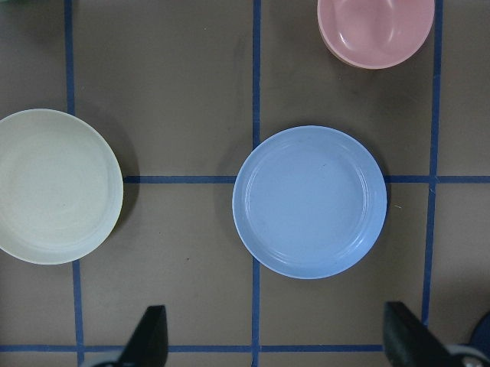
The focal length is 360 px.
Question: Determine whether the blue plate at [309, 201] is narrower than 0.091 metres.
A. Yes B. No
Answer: B

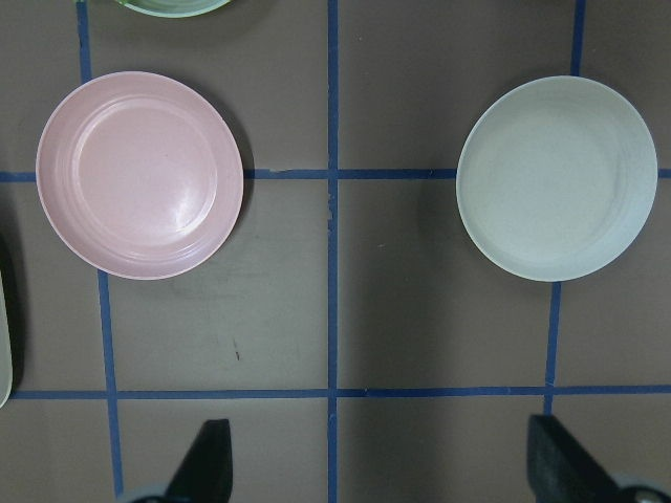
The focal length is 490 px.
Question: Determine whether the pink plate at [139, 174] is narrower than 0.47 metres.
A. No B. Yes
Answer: B

